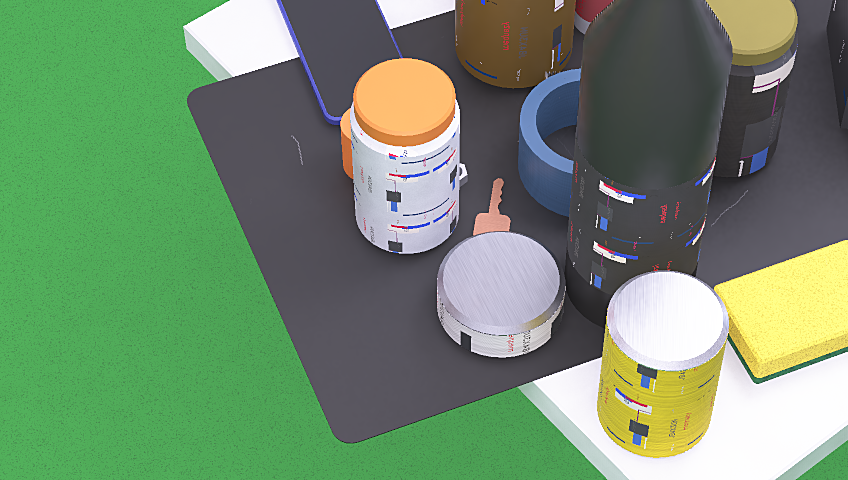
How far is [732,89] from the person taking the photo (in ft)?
4.425

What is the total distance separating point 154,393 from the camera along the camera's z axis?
2077 millimetres

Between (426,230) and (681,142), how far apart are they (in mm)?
235

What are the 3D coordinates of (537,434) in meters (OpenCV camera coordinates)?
(0.115, 0.196, 2.043)

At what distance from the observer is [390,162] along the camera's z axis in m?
1.308

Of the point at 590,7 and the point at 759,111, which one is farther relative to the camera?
the point at 590,7

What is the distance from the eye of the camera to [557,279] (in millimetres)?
1335

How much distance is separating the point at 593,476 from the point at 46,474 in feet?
1.789

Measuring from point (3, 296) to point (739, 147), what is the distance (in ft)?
3.325

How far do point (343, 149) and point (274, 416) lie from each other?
0.693 metres

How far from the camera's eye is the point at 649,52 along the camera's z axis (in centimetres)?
115.2

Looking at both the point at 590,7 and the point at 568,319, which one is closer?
the point at 568,319

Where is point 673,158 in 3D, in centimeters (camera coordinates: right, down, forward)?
(14.9, -4.9, 120.5)

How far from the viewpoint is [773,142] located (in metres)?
1.416

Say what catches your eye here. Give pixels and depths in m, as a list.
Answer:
- key (493, 215): 1.407 m

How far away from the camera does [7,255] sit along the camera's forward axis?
2184mm

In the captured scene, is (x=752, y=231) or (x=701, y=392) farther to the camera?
(x=752, y=231)

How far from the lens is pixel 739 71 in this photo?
1337 mm
